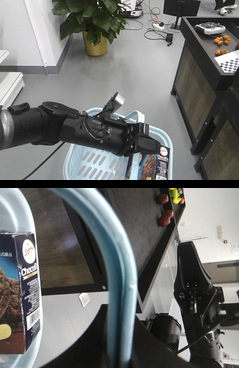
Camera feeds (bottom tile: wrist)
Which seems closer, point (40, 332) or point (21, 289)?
point (21, 289)

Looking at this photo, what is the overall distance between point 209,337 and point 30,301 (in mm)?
270

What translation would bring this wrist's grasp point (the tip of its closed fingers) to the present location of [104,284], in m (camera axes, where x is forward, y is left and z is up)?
(0.603, 0.041, -0.028)

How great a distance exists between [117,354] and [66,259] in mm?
656

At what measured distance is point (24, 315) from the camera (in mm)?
203

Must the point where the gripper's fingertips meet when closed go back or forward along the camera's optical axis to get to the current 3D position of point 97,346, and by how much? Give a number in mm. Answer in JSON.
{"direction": "back", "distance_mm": 49}

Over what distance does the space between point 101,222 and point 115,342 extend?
0.048 metres

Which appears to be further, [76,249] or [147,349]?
[76,249]

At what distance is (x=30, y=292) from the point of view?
0.205 m

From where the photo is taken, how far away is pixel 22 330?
0.673ft

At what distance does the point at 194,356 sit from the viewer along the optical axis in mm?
320

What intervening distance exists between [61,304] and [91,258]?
91.2cm

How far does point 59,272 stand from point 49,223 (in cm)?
19.2

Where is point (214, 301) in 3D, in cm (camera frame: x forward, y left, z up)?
(32.0, -17.1, -5.5)

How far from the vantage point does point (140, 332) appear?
8.2cm

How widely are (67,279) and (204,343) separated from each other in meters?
0.570

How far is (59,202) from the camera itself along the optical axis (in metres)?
0.638

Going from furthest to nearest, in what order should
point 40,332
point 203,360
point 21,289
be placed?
point 203,360 → point 40,332 → point 21,289

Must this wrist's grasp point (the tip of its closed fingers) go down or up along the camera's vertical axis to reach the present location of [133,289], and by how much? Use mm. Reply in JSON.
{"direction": "up", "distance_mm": 22}

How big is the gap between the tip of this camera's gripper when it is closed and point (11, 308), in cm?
13.4

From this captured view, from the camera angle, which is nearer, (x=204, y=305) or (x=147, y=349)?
(x=147, y=349)

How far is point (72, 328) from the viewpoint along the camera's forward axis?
1521 millimetres

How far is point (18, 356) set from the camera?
8.63 inches

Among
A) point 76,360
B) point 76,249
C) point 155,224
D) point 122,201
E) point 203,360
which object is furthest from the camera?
point 155,224

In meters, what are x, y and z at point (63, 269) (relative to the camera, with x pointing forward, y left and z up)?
(0.726, 0.202, 0.001)

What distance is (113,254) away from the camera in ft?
0.244

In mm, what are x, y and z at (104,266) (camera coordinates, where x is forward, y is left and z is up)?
(695, 40, 14)
